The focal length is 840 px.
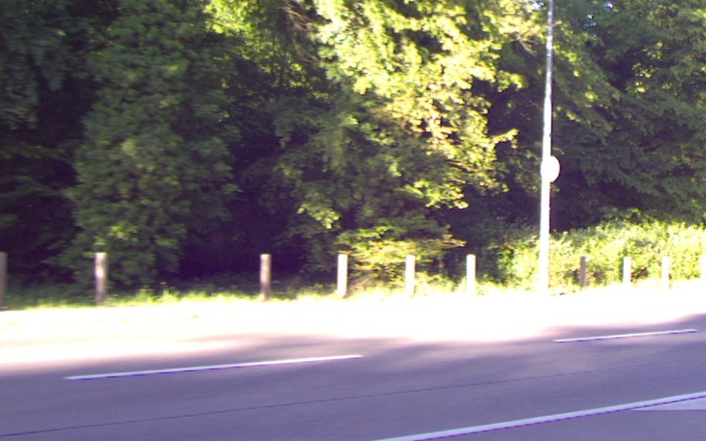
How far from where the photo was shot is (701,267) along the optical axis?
24862 millimetres

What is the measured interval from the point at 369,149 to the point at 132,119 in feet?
19.5

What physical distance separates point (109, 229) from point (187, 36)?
4.41 m

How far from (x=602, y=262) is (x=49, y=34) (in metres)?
15.4

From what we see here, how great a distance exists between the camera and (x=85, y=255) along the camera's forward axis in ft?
54.1

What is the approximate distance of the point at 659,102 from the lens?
2789 cm

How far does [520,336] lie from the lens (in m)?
10.7

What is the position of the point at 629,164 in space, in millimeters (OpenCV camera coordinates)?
(9704, -1887, 28624)

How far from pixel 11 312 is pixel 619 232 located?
16.9m

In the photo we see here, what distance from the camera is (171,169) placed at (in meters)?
17.1

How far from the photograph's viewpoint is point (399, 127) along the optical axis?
716 inches

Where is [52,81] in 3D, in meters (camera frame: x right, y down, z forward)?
(-5.69, -2.54, 16.40)

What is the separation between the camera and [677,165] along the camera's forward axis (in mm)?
32000

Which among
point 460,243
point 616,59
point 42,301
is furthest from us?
point 616,59

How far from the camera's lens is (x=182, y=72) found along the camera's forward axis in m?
18.5

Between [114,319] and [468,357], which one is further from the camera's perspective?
[114,319]

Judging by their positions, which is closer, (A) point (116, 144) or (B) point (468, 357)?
(B) point (468, 357)

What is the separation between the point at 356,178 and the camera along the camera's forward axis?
19468mm

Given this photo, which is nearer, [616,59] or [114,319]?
[114,319]

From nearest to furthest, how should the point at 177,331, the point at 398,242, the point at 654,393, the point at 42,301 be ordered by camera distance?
the point at 654,393 < the point at 177,331 < the point at 42,301 < the point at 398,242

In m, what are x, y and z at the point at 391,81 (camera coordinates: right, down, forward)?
(0.90, -3.06, 19.17)

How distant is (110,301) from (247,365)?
7.61m

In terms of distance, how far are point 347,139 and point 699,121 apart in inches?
590
